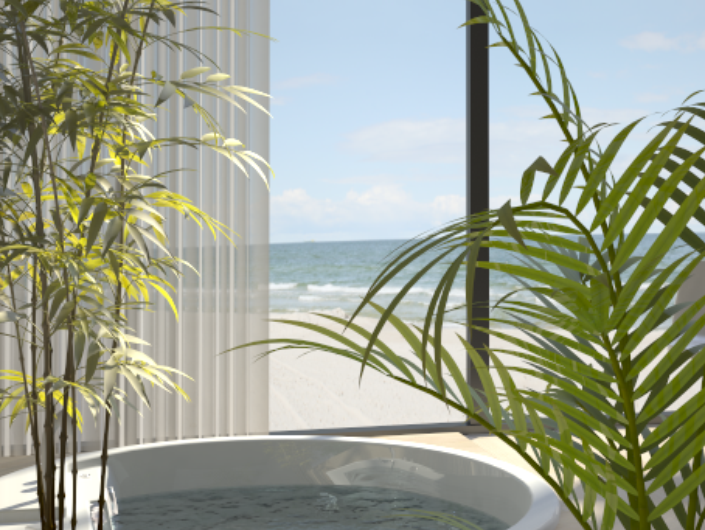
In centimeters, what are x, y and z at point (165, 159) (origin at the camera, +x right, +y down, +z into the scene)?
(-67, -38, 496)

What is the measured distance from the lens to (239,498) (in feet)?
14.2

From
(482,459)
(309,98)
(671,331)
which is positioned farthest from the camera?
(309,98)

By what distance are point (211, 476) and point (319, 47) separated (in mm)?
11414

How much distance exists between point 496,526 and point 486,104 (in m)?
1.88

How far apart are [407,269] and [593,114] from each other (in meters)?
2.80

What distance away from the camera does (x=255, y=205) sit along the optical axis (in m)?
5.03

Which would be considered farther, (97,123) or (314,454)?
(314,454)

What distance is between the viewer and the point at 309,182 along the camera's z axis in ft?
51.1

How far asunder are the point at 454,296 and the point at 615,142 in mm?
14616

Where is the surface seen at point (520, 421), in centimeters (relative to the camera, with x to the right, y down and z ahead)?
(18, 17, 150)

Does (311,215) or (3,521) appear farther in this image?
(311,215)

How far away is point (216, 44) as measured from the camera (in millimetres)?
4920

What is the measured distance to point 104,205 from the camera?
7.43 feet

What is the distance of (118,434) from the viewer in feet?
16.2

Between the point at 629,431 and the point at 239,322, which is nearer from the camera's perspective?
the point at 629,431

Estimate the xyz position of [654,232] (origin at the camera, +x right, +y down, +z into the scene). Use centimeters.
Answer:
(348, -37, 1576)

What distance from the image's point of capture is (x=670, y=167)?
1684mm

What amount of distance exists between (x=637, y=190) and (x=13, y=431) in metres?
3.90

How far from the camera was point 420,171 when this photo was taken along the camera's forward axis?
1569 centimetres

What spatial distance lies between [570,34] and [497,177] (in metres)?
1.85

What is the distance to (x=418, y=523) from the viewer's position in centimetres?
403

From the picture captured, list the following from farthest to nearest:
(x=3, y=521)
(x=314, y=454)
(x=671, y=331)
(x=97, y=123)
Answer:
(x=314, y=454) > (x=3, y=521) > (x=97, y=123) > (x=671, y=331)
